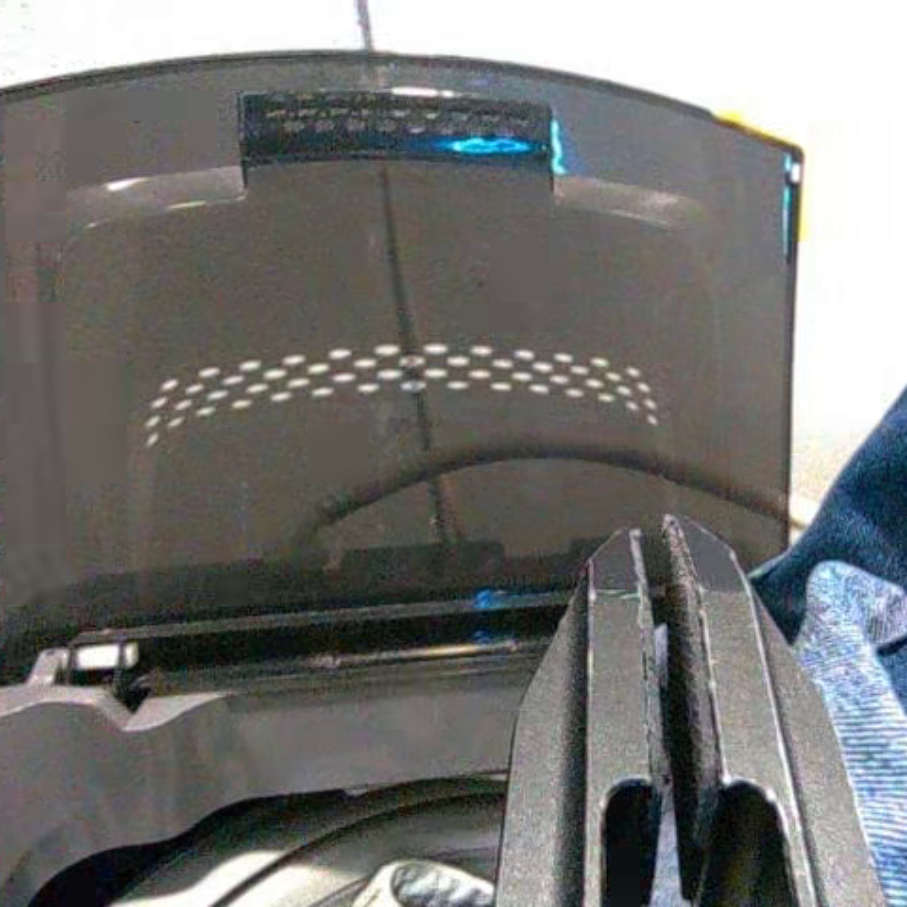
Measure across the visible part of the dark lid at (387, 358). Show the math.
True span ≈ 28.0 cm
Edges: (346, 55), (421, 598)
Span in pixels = √((421 − 346)² + (598 − 55)²) = 548 px
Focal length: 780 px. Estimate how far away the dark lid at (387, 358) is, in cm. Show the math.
Distance from the camera = focal length × true span / span in pixels = 780 × 28.0 / 548 = 39.9 cm
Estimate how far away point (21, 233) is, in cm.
34.6
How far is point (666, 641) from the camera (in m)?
0.090
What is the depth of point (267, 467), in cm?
39.8
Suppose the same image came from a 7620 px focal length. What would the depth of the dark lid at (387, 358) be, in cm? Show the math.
Distance from the camera = focal length × true span / span in pixels = 7620 × 28.0 / 548 = 389.3 cm
